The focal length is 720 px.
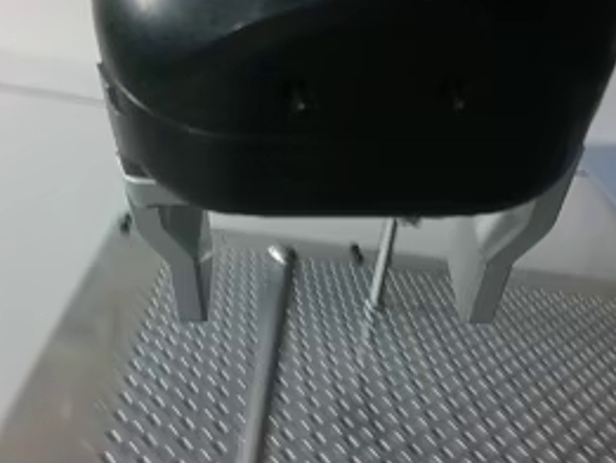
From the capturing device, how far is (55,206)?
1.197m

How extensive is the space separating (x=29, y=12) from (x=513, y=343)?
1.068m

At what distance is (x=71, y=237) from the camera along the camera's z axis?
47.97 inches

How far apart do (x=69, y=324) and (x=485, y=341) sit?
33.6cm

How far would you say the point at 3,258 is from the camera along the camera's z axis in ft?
4.015

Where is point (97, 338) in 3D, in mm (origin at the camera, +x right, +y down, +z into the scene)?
(-148, 76, 499)

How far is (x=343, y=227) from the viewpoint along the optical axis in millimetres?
1252

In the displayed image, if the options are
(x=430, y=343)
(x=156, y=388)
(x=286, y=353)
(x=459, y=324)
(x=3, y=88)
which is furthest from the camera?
(x=3, y=88)

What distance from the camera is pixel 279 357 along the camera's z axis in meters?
0.283

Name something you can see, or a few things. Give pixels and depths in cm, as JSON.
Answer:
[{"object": "thin upright metal post", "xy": [263, 379], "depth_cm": 28.5}]

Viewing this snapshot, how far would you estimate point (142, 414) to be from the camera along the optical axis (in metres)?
0.423

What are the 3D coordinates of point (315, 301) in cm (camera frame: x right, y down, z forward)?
(0.6, 6.1, 62.8)

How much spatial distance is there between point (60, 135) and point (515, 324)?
808mm

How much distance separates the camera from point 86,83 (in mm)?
1161

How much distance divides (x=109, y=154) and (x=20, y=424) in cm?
82.9

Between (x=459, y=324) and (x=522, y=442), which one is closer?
(x=522, y=442)

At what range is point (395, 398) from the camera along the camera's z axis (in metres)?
0.495

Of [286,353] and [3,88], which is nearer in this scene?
[286,353]
